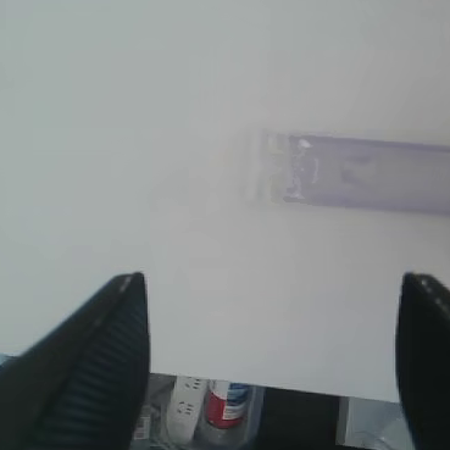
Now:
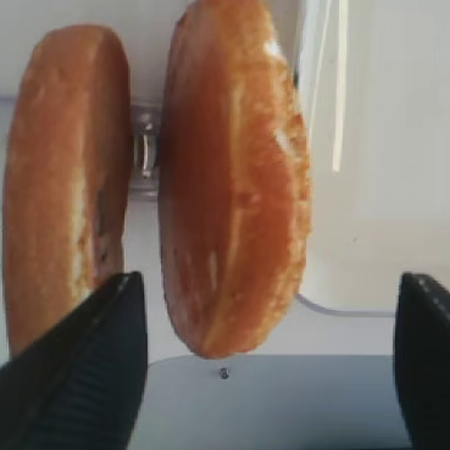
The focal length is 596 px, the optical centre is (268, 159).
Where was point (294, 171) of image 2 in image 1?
out of view
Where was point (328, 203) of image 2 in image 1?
out of view
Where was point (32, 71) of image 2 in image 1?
out of view
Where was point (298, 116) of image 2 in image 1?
out of view
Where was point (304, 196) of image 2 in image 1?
out of view
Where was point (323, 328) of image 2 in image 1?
out of view
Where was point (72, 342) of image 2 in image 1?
on the gripper
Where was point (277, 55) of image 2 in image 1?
out of view
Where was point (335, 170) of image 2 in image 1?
out of view
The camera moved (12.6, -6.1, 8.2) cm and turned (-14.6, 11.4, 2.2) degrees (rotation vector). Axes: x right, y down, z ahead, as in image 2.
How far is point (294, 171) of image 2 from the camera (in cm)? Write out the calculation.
Match in image 1: out of view, so can't triangulate
Estimated depth ≈ 12.6 cm
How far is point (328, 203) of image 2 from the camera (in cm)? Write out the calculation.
Match in image 1: out of view, so can't triangulate
Estimated depth ≈ 23.5 cm
